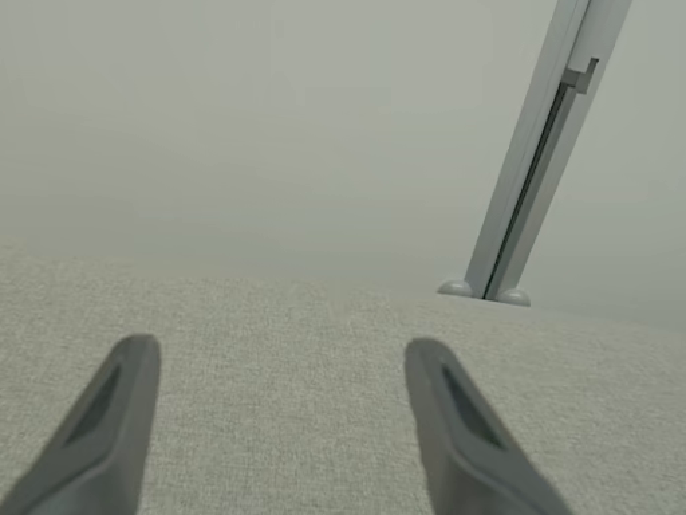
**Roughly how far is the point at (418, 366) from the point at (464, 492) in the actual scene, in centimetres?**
2 centimetres

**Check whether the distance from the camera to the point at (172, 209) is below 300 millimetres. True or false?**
False

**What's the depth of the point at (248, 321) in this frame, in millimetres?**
371 millimetres

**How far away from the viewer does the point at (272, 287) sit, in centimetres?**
42 centimetres

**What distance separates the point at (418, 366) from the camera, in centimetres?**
10 centimetres

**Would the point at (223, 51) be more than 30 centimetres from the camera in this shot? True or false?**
True

